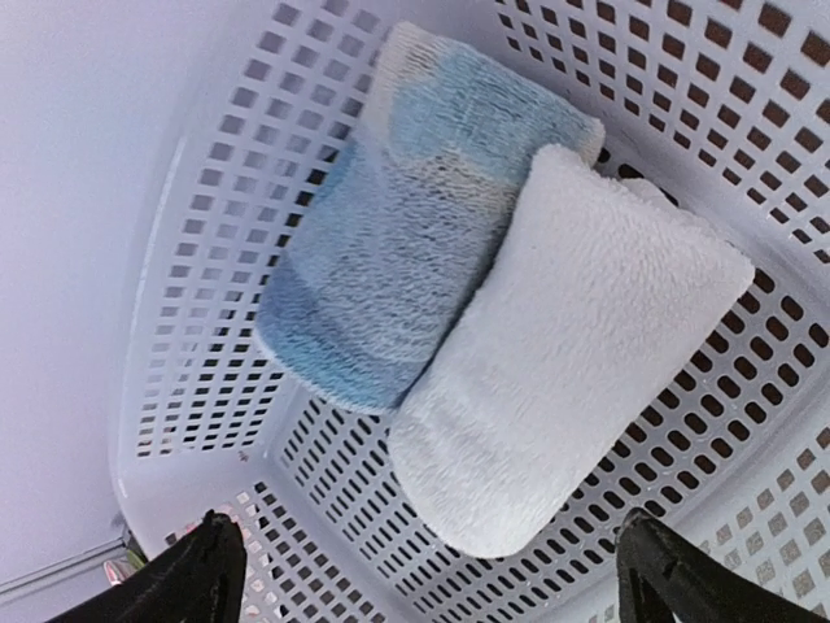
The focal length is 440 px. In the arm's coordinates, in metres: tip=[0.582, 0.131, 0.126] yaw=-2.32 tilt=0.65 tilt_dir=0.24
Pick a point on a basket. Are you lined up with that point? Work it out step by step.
Basket: at (707, 91)
Going straight down, the gripper lands at: (492, 485)
Offset right in the picture ≈ 0.061 m
Offset up in the picture ≈ 0.110 m
Picture right, in the arm's axes = (cos(yaw), sin(yaw)) = (cos(-2.32), sin(-2.32)) = (-0.681, -0.732)
Picture up, in the arm's axes = (-sin(yaw), cos(yaw)) = (0.732, -0.681)
Move = offset right × picture right + offset up × picture up = 0.061 × (-0.681, -0.732) + 0.110 × (0.732, -0.681) = (0.039, -0.120) m
Target = tip + move = (0.582, 0.131) + (0.039, -0.120) = (0.621, 0.011) m
Length of the move = √(0.039² + (-0.120)²) = 0.126 m
Lined up (within 0.02 m)? 0.126 ≥ 0.02, so no
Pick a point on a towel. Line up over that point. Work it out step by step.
Towel: at (396, 243)
Going straight down, the gripper lands at: (492, 485)
Offset right in the picture ≈ -0.033 m
Offset up in the picture ≈ 0.072 m
Picture right, in the arm's axes = (cos(yaw), sin(yaw)) = (cos(-2.32), sin(-2.32)) = (-0.681, -0.732)
Picture up, in the arm's axes = (-sin(yaw), cos(yaw)) = (0.732, -0.681)
Move = offset right × picture right + offset up × picture up = -0.033 × (-0.681, -0.732) + 0.072 × (0.732, -0.681) = (0.075, -0.025) m
Target = tip + move = (0.582, 0.131) + (0.075, -0.025) = (0.657, 0.106) m
Length of the move = √(0.075² + (-0.025)²) = 0.079 m
Lined up already (within 0.02 m)? 0.079 ≥ 0.02, so no
